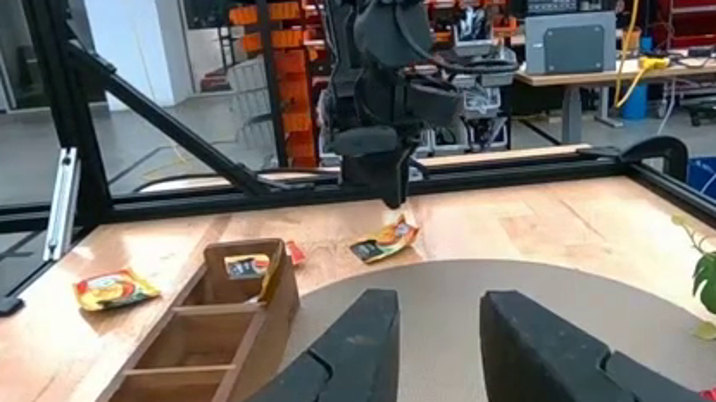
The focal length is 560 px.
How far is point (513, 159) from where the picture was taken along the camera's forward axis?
2.643 ft

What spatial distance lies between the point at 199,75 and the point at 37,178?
5.436 feet

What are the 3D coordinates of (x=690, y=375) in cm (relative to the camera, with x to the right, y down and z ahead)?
(21.9, 11.4, 35.1)

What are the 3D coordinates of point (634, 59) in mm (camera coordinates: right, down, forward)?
(1165, -597, 2291)

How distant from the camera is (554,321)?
0.275ft

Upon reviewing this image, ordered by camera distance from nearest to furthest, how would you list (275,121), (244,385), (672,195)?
(244,385) < (672,195) < (275,121)

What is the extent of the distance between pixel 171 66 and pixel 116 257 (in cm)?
420.5

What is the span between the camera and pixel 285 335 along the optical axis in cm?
44.6

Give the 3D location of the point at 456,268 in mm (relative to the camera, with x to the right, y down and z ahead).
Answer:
(96, 65, 536)

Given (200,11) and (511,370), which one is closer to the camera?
(511,370)

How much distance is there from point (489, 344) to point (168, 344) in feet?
1.150

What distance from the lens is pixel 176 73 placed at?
14.883 feet

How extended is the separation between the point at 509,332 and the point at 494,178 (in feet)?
2.261

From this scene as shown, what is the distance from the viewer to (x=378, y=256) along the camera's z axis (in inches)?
22.68

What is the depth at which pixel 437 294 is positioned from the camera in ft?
1.615

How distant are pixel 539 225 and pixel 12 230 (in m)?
0.695

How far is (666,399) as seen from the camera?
0.060 metres

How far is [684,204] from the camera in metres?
0.614

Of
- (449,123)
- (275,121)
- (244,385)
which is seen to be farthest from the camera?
(275,121)

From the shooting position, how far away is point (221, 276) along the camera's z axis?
480mm

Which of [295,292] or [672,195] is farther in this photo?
[672,195]

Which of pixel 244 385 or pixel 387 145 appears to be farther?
pixel 387 145

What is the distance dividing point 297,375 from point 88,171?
755mm
